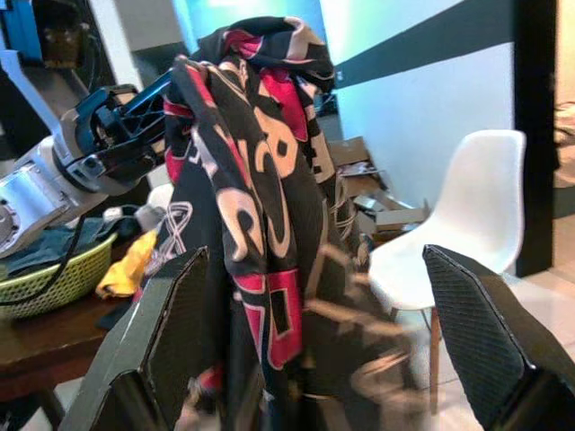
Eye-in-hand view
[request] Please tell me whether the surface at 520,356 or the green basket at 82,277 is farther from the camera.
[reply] The green basket at 82,277
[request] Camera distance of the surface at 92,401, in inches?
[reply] 2.5 inches
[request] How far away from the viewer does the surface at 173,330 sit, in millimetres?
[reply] 78 millimetres
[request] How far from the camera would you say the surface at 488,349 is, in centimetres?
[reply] 7.7 centimetres
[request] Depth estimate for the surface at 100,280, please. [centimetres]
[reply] 67.7 centimetres
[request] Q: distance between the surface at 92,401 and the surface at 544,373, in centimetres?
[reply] 8.0 centimetres
